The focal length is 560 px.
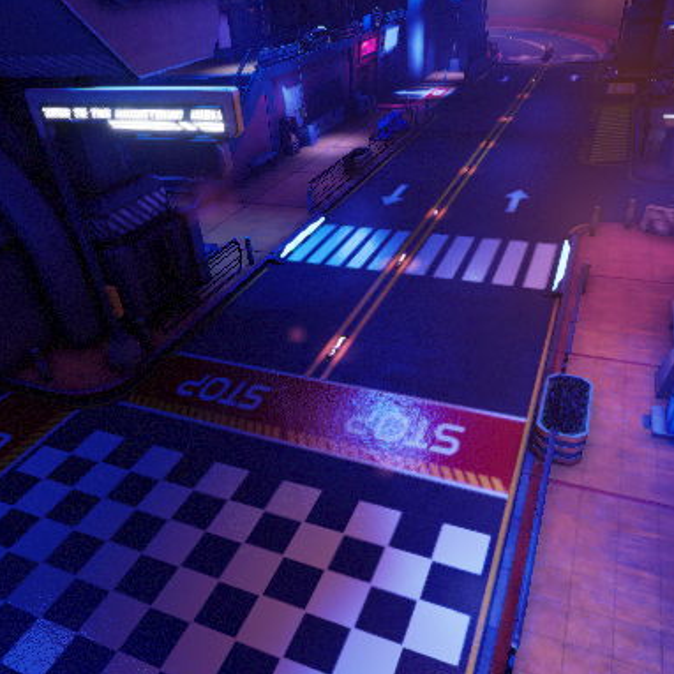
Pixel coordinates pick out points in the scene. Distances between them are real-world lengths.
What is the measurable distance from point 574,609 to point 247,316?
13.1m

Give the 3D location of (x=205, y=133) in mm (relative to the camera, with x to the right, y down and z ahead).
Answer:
(-2617, -3980, 11717)

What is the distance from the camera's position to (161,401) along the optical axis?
15.3 metres

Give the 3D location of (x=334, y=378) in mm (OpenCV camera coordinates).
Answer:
(-67, 1233, 15643)

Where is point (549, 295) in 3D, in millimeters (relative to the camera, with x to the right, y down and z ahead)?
(6927, -1240, 18617)

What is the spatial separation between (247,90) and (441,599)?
2838 cm

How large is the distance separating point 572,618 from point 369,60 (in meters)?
45.7

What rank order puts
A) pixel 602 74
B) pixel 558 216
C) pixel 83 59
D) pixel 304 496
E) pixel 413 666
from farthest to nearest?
1. pixel 602 74
2. pixel 558 216
3. pixel 83 59
4. pixel 304 496
5. pixel 413 666

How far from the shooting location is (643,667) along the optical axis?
824cm

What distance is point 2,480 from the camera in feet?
42.9

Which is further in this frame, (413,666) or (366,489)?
(366,489)

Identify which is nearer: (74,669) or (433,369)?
(74,669)

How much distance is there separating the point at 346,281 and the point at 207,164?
9.30 meters

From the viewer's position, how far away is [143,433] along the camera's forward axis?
559 inches

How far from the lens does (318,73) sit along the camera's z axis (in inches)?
1511

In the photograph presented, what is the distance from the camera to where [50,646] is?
9408mm

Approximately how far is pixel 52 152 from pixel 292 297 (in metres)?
8.62

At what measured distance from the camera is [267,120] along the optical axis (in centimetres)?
3293

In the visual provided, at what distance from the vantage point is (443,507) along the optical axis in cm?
1147

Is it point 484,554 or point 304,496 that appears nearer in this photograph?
point 484,554

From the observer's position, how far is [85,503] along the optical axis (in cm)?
1227

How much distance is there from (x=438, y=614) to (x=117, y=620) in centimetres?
577

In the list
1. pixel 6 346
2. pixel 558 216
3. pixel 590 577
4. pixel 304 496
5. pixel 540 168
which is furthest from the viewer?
pixel 540 168
